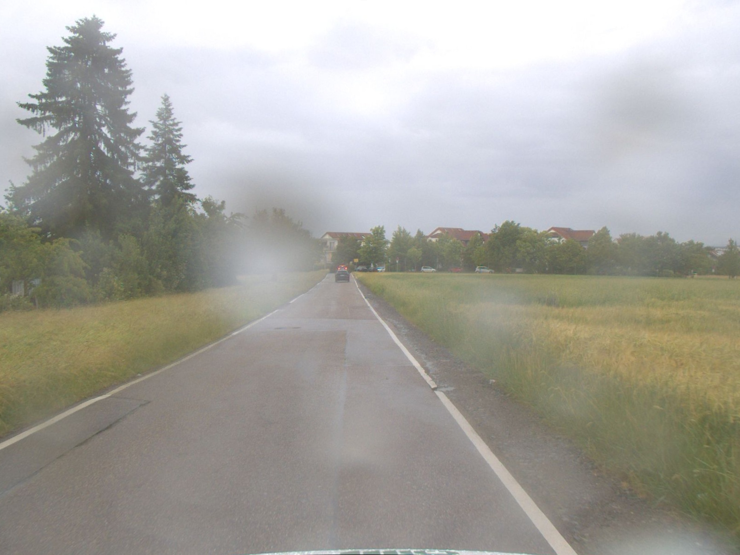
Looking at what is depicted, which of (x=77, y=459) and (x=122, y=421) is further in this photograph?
(x=122, y=421)

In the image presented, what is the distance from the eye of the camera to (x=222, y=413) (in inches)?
323

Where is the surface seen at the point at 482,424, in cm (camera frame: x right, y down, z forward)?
(116, 145, 776)

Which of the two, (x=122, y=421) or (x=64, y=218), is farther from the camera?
(x=64, y=218)

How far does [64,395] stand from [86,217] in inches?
1771

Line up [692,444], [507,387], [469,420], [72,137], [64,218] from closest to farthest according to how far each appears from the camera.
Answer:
[692,444], [469,420], [507,387], [64,218], [72,137]

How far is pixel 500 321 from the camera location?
12.7 m

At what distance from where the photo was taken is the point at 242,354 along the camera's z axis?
14756 millimetres

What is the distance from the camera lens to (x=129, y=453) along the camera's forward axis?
21.2ft

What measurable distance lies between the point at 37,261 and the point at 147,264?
12.6 metres

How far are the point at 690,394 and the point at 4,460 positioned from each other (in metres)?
6.67

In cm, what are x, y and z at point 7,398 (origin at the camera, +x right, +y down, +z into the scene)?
(-355, 113, 727)

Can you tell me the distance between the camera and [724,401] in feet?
18.0

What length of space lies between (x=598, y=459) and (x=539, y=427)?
1333 millimetres

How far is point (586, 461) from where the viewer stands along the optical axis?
6.26 m

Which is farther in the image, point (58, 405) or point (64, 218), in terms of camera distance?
point (64, 218)

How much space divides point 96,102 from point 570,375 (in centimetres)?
4910

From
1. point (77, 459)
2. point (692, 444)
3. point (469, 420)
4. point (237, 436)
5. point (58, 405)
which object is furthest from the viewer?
point (58, 405)

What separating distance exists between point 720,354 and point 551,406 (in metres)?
2.13

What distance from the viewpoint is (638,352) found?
349 inches

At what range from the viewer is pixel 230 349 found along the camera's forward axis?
16.0m

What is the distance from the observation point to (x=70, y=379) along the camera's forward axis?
1006 centimetres

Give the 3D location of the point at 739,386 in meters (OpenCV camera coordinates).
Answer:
(3.00, 0.84, 6.10)
